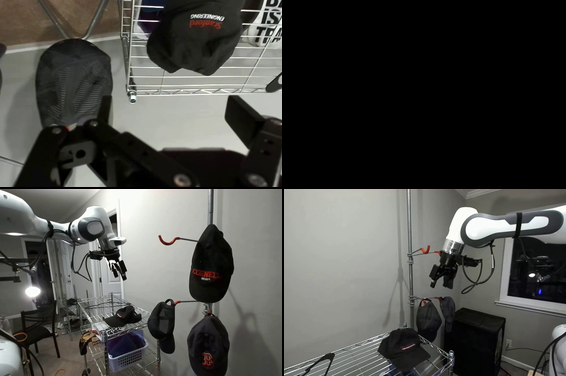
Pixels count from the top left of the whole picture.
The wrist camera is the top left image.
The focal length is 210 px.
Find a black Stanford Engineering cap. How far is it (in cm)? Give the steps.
Location: (199, 39)
Edges: (159, 21), (242, 31)
Size in the image = sqrt((242 - 159)**2 + (31 - 21)**2) = 84 px
True size ~ 17.6 cm
Depth = focal length * true size / size in the image = 210 * 17.6 / 84 = 44.0 cm
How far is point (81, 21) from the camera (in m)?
1.44
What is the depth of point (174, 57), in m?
0.41
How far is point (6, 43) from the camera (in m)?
1.48
